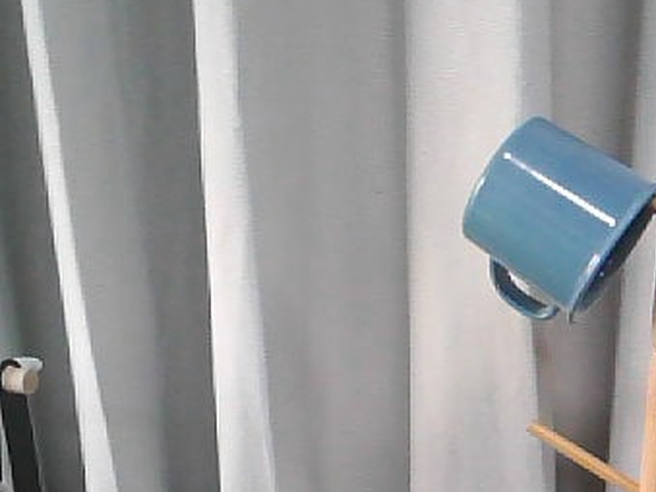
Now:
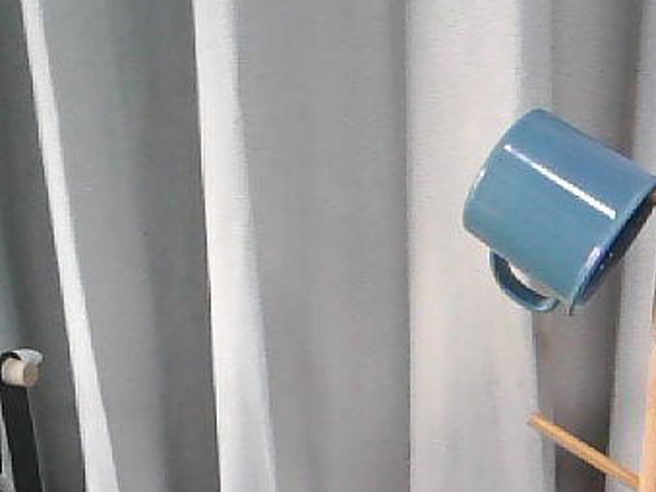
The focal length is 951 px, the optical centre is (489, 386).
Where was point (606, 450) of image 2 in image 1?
[606, 457]
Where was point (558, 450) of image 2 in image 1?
[557, 457]
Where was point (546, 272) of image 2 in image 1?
[545, 279]
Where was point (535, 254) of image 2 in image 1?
[534, 262]
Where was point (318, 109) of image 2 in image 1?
[318, 116]
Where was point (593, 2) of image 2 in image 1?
[592, 10]
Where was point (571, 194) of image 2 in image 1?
[571, 202]
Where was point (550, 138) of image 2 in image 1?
[549, 146]
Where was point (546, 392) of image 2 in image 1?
[546, 399]
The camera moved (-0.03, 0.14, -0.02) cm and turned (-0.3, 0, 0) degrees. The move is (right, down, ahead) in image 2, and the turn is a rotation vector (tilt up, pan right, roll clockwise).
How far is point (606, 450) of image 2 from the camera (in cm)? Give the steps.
In image 1: (606, 457)
Lens distortion: small
With the camera's turn undone = (606, 457) rotated by (0.3, 0, 0) degrees = (606, 452)
Disparity in y = 452 - 450 = 2 px, too small to triangulate
Depth: about 63.2 cm
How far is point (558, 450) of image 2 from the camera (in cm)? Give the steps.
In image 1: (557, 457)
Lens distortion: small
With the camera's turn undone = (557, 457) rotated by (0.3, 0, 0) degrees = (557, 452)
Disparity in y = 452 - 450 = 2 px, too small to triangulate
Depth: about 64.1 cm
